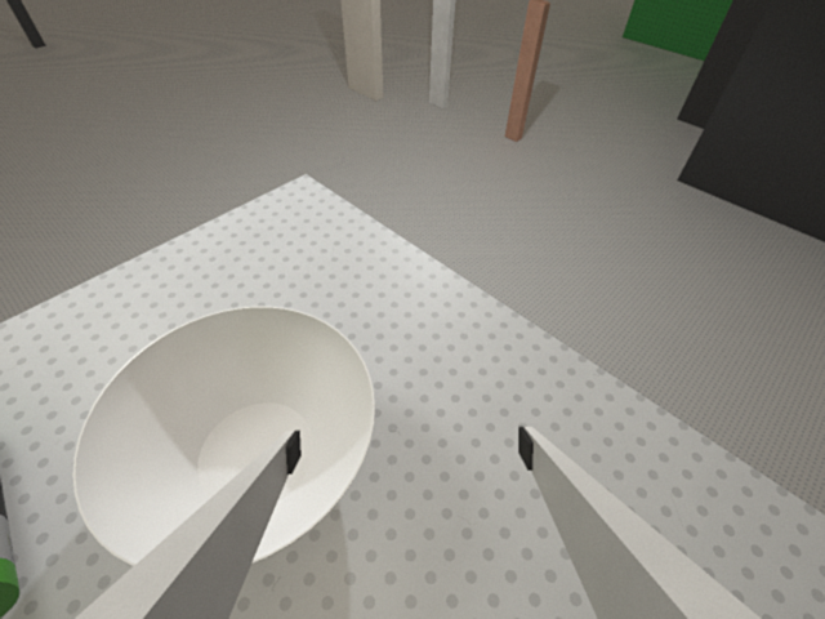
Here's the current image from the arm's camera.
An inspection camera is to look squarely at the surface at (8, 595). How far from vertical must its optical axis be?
90 deg
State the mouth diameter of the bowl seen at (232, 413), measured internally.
0.18 m
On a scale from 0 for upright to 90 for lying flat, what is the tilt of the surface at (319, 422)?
49 deg
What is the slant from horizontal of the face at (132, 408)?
56 deg
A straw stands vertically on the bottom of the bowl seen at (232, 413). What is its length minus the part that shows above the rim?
0.06 m
